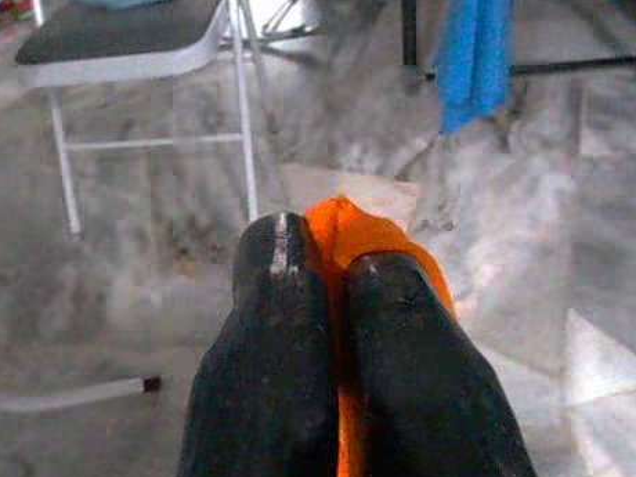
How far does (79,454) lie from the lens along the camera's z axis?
84.6 cm

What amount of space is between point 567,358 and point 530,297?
119mm

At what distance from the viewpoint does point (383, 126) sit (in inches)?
52.31

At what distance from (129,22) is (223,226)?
1.379 feet

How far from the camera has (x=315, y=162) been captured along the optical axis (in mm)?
1259

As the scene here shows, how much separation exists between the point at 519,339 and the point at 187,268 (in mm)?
598

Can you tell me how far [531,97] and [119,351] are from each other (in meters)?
1.076

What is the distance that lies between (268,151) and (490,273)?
0.567 metres

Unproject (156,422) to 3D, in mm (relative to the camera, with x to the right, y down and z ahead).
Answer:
(-249, 284, 870)

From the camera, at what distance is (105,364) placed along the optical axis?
3.088 ft

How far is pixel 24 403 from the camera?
80.0 centimetres

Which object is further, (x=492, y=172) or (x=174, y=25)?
(x=492, y=172)

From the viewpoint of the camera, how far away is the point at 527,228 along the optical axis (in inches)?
42.73

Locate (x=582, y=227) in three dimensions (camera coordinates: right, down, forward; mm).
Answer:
(494, -21, 1078)

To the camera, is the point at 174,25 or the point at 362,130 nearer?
the point at 174,25

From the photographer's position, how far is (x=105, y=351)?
958mm

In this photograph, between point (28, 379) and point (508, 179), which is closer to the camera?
point (28, 379)

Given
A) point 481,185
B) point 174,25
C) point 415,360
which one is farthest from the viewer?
point 481,185

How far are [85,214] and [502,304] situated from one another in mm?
863

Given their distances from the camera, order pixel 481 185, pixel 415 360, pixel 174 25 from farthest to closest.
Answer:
1. pixel 481 185
2. pixel 174 25
3. pixel 415 360

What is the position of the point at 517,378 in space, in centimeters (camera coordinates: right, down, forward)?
(30.5, 21.3, 88.7)

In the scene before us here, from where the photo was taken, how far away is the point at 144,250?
3.644 ft

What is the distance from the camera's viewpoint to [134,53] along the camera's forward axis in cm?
86.8
